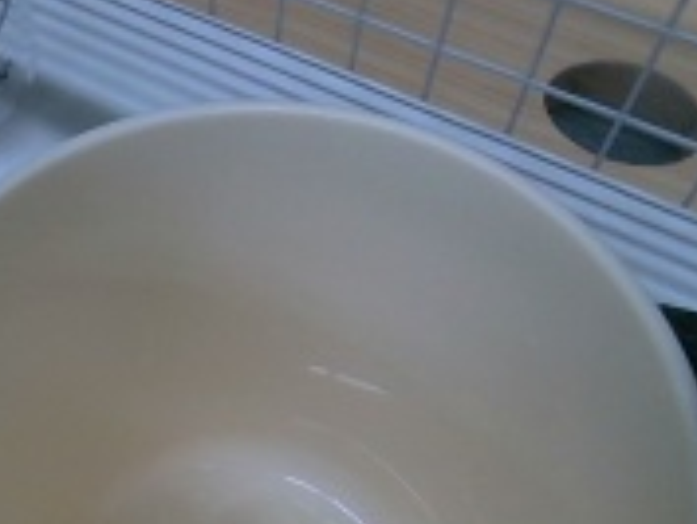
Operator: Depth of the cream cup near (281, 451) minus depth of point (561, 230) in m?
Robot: The depth of the cream cup near (281, 451) exceeds that of point (561, 230) by 0.032 meters.
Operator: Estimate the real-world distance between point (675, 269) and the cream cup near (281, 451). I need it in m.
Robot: The distance separating point (675, 269) and the cream cup near (281, 451) is roughly 0.141 meters.
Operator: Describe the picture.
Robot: A blurry close-up looks into an empty, glossy cream bowl or cup, with a ridged white edge, a wire grid and a wood-look surface with a dark round hole behind it.
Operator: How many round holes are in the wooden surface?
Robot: There is one round hole in view.
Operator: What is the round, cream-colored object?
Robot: It looks like a bowl or a wide cup, seen from above.
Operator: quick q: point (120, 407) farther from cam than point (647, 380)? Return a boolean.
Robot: true
